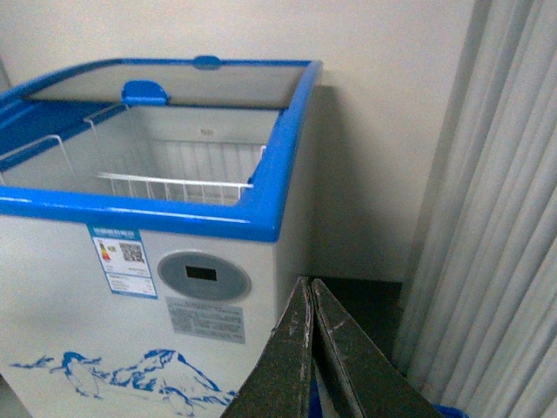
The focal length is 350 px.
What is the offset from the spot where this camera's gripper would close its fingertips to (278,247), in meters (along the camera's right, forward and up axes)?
(-0.008, 0.288, -0.016)

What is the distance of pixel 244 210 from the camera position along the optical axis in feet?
1.230

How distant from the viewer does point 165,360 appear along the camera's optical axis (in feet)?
1.681

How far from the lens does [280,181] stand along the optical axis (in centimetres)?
40.8

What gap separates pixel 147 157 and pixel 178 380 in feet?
2.222

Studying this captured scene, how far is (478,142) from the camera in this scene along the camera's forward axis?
58.2 centimetres

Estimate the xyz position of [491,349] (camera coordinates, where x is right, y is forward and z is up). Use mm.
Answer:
(337, 545, -217)

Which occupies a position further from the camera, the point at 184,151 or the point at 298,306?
the point at 184,151

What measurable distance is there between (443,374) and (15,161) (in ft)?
3.051

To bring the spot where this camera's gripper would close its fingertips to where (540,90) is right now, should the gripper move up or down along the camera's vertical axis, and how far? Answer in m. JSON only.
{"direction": "up", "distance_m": 0.179}

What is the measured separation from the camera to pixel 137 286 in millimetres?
440

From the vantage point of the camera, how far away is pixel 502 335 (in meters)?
0.518

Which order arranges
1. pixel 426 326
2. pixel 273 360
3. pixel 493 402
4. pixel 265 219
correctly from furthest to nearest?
pixel 426 326 → pixel 493 402 → pixel 265 219 → pixel 273 360

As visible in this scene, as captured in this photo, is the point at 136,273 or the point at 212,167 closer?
the point at 136,273

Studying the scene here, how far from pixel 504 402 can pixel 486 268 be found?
7.59 inches

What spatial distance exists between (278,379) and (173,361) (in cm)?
50.9

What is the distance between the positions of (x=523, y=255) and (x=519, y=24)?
0.326m

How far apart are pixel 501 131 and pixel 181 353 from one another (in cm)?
56.9

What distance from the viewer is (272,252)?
37.5 centimetres

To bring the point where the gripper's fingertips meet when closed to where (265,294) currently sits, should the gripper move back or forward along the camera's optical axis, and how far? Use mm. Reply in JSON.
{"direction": "forward", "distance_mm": 306}

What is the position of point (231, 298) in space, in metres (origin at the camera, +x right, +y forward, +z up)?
(-0.058, 0.418, -0.103)

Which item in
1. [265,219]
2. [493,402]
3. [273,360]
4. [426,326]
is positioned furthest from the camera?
[426,326]

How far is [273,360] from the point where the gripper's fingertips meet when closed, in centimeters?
3.4

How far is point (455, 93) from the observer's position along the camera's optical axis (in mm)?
700

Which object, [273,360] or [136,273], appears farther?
[136,273]

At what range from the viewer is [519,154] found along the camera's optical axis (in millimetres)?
473

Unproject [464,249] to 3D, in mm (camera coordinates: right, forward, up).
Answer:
(333, 618, -65)
